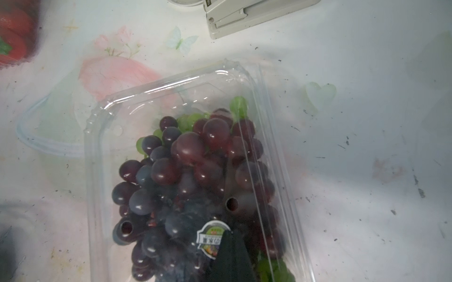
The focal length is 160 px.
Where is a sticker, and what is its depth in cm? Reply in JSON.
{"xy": [214, 228], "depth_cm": 9.9}
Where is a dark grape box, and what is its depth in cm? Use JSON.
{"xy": [189, 185], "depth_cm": 11.5}
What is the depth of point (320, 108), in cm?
18.6
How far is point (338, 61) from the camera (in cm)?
19.2
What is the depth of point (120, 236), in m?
0.110
